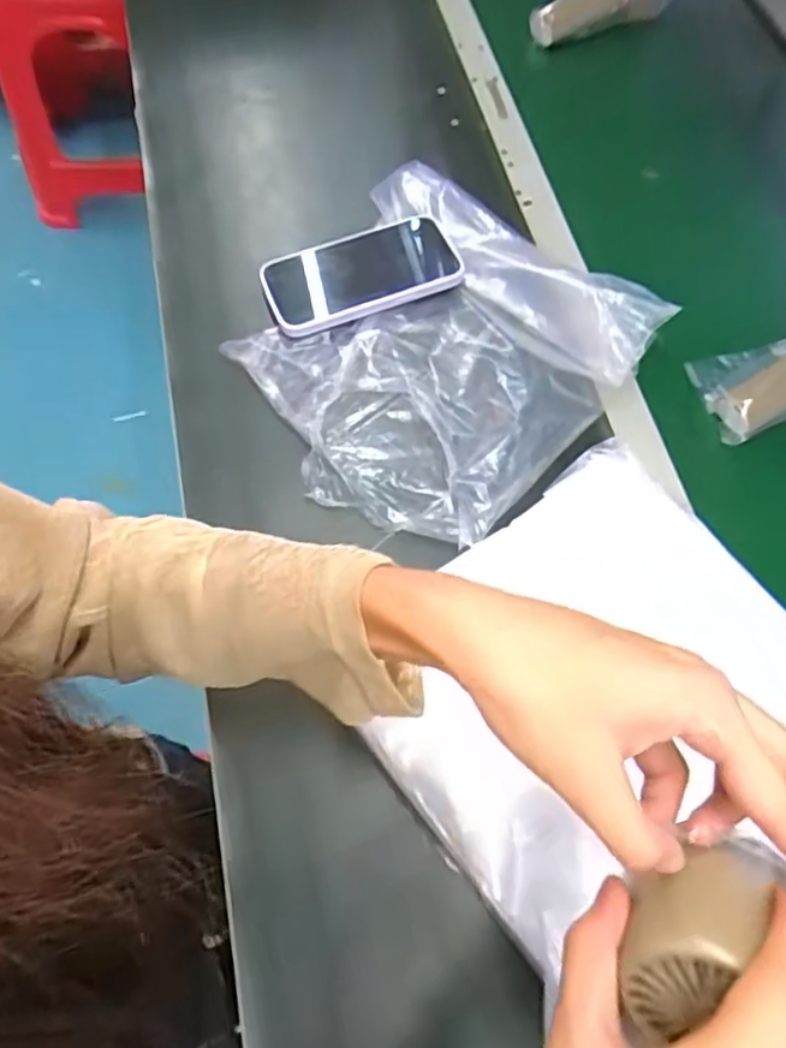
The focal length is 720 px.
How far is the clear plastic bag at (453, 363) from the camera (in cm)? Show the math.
Edge pixels: (538, 249), (306, 496)
Physical span ≈ 24.4 cm
Span in the image = √((538 − 306)² + (496 − 249)²) = 339 px
Distance = focal length × physical span / span in the image = 720 × 24.4 / 339 = 51.8 cm
